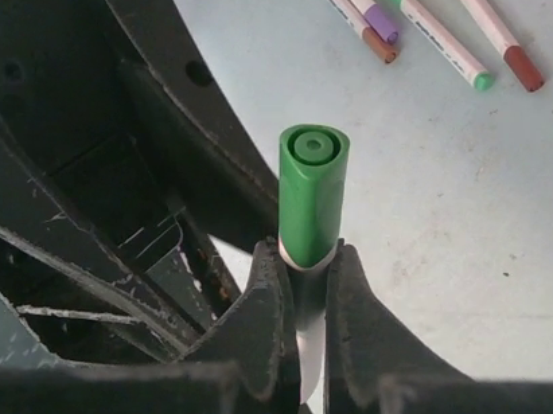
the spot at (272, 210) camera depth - 16.7 centimetres.
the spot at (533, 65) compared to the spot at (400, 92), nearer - The spot at (533, 65).
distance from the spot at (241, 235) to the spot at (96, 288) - 5.1 centimetres.
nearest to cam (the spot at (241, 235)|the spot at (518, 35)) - The spot at (241, 235).
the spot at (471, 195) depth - 35.8 centimetres.
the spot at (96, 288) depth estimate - 15.0 centimetres.
